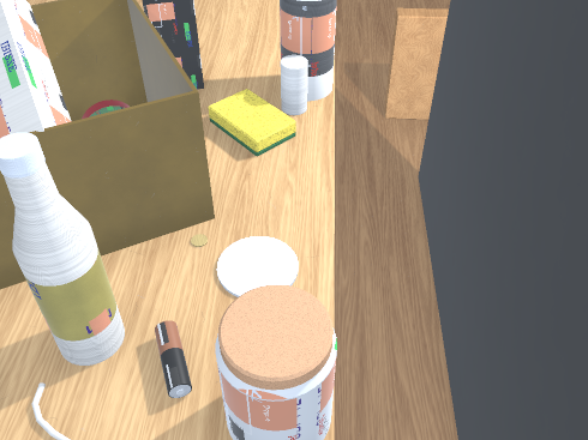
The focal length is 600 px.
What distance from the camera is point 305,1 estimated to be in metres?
0.757

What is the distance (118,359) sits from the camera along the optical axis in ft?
1.850

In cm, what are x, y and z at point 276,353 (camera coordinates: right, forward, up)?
(-1.2, 42.0, -9.2)

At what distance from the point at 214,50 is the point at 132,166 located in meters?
0.429

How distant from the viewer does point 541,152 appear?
965 mm

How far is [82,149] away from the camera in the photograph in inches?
21.97

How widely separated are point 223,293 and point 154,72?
0.966 ft

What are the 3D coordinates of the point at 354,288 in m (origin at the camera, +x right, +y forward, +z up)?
(0.180, 1.799, -0.203)

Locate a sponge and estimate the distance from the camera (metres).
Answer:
(252, 121), 0.784 metres

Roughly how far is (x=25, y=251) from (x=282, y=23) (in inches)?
19.04

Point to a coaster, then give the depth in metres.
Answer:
(256, 265), 0.638 metres

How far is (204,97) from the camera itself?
86.9cm

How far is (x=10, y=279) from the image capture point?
620 millimetres

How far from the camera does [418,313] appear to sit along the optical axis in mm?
1734

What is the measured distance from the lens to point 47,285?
47.8 cm

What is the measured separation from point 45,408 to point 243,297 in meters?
0.219
